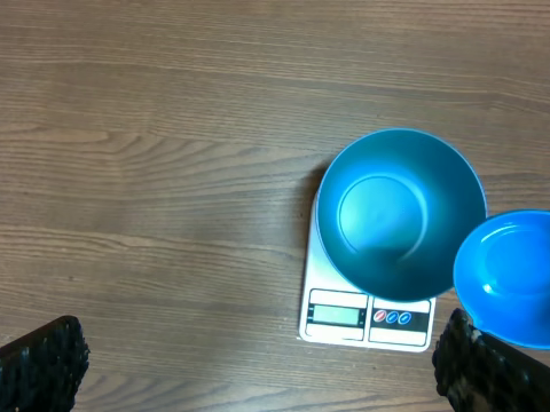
In 3D, how far are the fingertips from the blue bowl seen at x=400, y=205? Around 35.8 cm.
What is the fingertip distance to the small blue scoop seen at x=537, y=274? Around 23.5 cm.
How far ahead of the fingertips, along the gripper's axis, is the white scale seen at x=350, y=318? Around 25.5 cm.
How should I move, left or right, to get my gripper in line with the white scale? Right.
